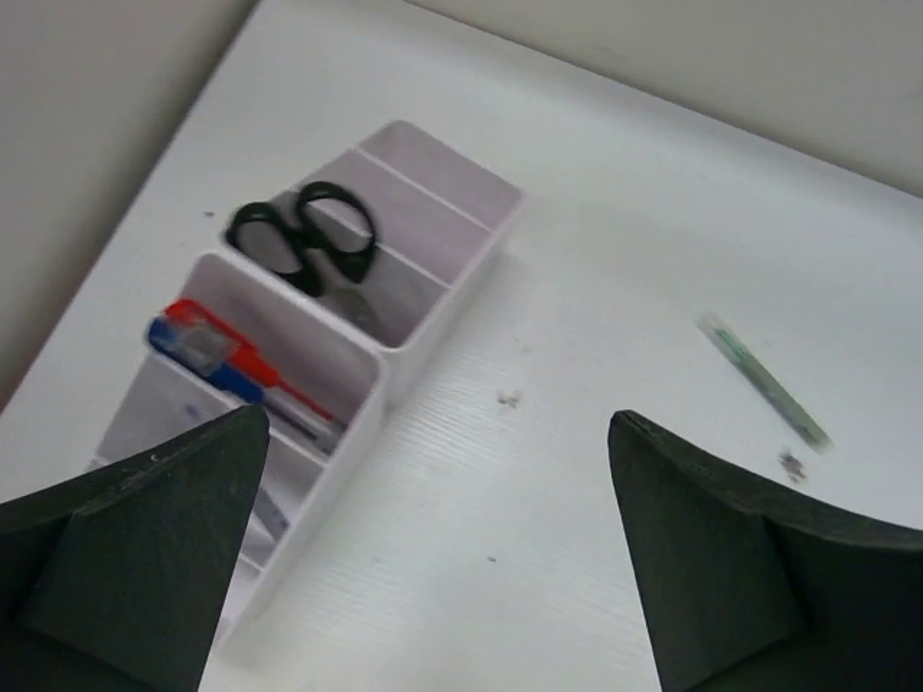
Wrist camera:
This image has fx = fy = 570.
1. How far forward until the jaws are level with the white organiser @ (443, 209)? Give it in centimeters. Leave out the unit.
17
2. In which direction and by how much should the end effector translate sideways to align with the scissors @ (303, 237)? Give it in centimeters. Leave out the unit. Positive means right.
-6
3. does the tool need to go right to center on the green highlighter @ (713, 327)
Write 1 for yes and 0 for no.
1
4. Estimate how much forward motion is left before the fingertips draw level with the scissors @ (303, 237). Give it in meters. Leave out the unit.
0.12
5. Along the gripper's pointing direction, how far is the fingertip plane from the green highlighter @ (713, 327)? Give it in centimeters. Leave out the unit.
19
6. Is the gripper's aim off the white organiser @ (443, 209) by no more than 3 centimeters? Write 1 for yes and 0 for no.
0
